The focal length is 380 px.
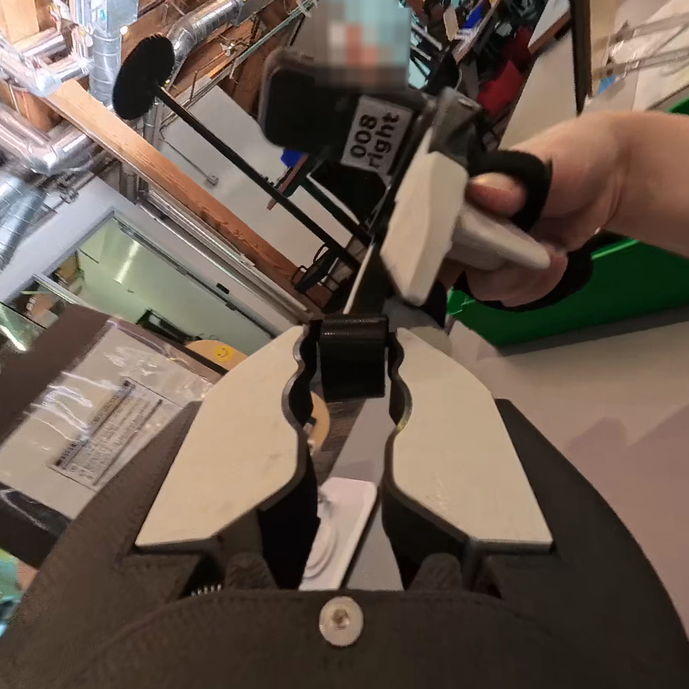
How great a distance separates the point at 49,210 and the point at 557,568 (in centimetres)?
459.8

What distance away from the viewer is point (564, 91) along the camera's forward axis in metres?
1.084

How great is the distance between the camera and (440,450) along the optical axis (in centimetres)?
7.9

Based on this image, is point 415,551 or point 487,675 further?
point 415,551

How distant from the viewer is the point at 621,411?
35.1 centimetres

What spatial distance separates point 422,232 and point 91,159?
387.3cm

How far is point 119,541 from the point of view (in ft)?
0.203

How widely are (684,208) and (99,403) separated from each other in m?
0.573

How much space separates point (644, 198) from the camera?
21.2 cm

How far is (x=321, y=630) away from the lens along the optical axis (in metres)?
0.048

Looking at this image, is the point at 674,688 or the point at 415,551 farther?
the point at 415,551

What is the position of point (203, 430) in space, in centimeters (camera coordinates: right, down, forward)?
(-3.1, 1.9, 8.4)

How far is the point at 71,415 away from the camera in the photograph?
45.6 centimetres

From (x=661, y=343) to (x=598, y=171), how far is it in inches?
10.57

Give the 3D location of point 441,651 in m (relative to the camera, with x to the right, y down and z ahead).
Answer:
(0.012, 0.038, 0.045)

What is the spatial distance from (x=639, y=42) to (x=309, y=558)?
1.265 m

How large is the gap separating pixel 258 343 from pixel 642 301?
457.3 cm

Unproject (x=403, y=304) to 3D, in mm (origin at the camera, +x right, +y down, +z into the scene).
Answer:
(31, -20, 196)

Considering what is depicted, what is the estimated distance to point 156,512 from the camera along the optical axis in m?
0.066

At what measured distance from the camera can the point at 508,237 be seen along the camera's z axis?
132 mm
